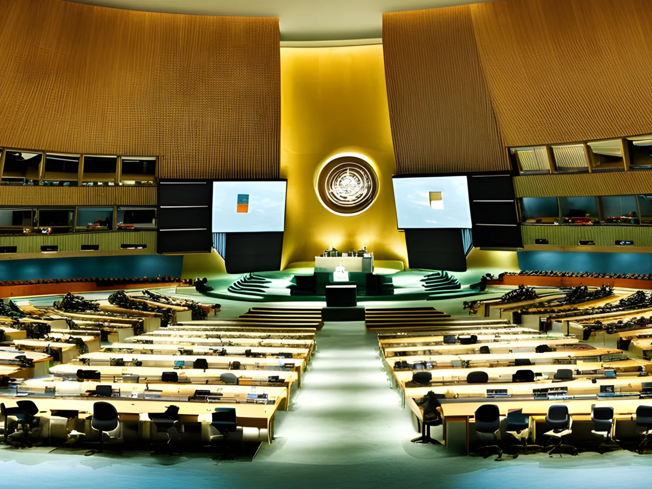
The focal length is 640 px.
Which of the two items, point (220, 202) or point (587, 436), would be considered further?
point (220, 202)

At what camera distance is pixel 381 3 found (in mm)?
25803

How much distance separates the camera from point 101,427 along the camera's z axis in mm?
8100

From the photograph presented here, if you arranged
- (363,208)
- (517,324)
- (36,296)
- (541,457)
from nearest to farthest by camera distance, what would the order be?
(541,457) < (517,324) < (36,296) < (363,208)

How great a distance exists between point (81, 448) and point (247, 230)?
66.9ft

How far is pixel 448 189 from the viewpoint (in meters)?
27.9

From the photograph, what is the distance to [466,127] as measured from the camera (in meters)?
27.1

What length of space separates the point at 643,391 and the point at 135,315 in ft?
44.8

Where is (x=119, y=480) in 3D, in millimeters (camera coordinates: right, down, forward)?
(-2312, 2644, 7139)

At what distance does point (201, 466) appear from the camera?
7.74 meters

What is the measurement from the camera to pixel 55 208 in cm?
2670

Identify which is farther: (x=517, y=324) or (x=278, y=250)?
(x=278, y=250)

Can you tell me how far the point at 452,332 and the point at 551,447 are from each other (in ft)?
24.8

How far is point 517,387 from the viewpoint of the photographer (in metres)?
9.59

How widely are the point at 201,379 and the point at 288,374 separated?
144cm

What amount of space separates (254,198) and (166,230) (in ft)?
13.5

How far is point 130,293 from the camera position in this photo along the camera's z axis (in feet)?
81.2

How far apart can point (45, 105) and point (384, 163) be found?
15265 millimetres

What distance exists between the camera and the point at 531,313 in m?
17.9

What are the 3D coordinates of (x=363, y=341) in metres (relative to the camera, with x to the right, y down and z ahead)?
(0.96, 2.48, 16.32)

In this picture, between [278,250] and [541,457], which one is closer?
[541,457]

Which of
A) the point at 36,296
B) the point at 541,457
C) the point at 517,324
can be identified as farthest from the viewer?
the point at 36,296

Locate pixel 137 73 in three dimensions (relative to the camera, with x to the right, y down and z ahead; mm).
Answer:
(-7795, -7110, 26162)
